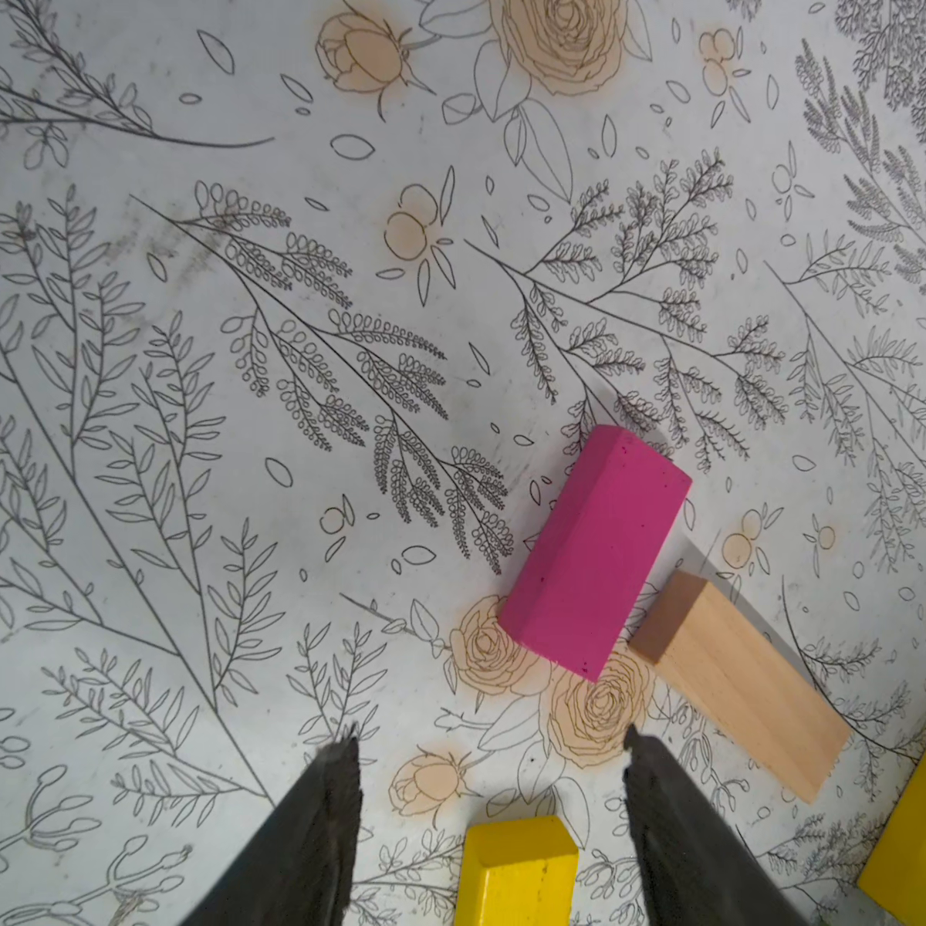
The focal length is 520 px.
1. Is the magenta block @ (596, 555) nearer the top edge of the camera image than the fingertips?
yes
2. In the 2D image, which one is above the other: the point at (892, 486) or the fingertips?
the point at (892, 486)
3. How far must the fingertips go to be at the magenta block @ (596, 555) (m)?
~0.061 meters
